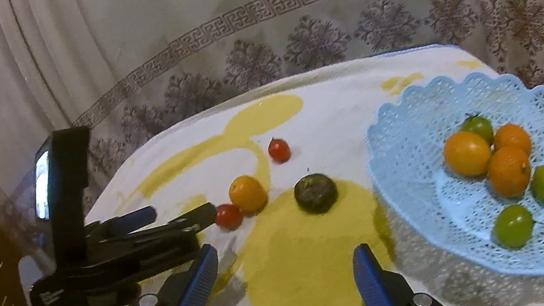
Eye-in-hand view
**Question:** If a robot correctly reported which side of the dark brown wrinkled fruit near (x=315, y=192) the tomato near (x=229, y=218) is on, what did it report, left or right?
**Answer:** left

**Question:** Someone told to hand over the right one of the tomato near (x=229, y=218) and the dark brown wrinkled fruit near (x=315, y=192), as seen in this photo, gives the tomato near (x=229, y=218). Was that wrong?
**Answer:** yes

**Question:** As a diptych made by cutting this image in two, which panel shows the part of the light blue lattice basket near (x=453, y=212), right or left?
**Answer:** right

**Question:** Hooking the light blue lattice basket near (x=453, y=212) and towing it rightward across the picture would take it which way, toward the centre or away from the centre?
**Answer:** away from the centre

